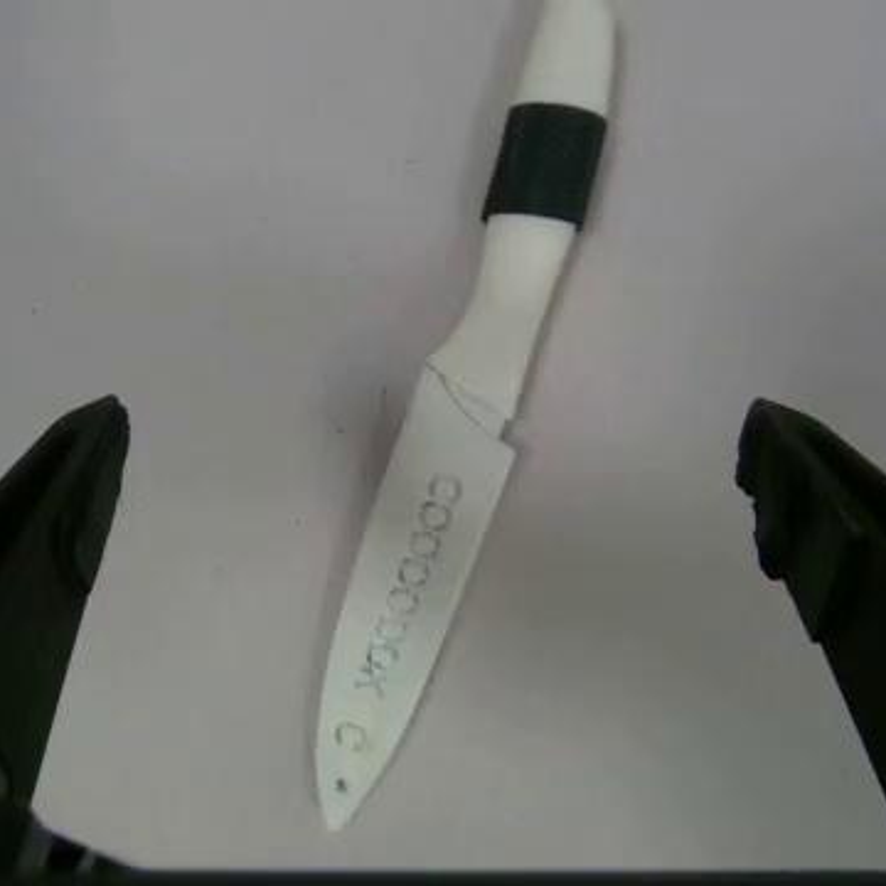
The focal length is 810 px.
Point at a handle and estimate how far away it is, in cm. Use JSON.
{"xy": [552, 139], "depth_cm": 16.0}
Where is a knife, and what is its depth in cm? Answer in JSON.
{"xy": [449, 466], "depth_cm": 17.2}
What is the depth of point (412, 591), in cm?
17.4
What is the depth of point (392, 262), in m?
0.173
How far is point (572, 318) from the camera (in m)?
0.170
